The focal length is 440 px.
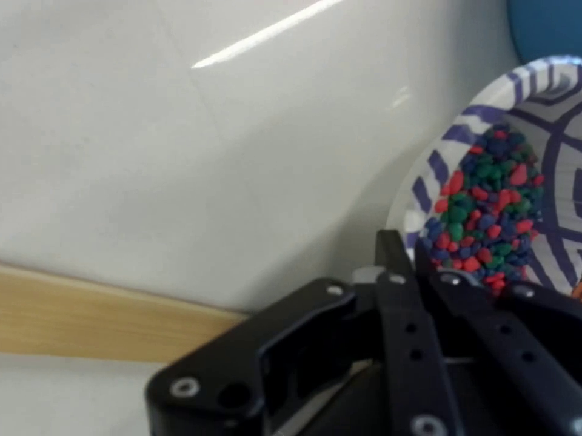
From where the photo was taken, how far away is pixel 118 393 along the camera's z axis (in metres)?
0.16

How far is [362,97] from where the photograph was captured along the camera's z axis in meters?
0.21

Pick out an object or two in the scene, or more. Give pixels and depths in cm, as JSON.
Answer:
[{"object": "counter", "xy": [197, 169], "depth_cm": 16.6}, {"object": "patterned bowl", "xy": [567, 151], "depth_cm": 20.5}, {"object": "wooden strip", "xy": [63, 309], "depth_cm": 13.9}, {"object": "blue bowl", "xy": [558, 26], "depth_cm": 24.1}]

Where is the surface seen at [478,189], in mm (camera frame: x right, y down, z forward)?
(89, -13, 207)

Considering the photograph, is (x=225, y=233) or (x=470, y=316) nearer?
(x=470, y=316)

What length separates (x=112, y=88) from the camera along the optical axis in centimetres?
14.5

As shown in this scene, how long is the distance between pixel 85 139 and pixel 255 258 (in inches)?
3.10

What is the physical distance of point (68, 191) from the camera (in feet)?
0.47

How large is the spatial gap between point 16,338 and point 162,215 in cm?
5.6

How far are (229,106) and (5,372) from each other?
113 millimetres

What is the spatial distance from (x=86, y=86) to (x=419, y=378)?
0.414 feet

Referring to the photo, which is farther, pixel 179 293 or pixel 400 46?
pixel 400 46

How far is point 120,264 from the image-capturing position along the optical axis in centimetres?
15.5

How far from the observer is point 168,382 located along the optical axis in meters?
0.09

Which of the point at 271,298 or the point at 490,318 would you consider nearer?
the point at 490,318

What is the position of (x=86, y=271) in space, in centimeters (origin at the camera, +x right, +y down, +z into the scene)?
(-6.6, 1.8, 14.9)

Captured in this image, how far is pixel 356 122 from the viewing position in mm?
210

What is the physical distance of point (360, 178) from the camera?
0.22m
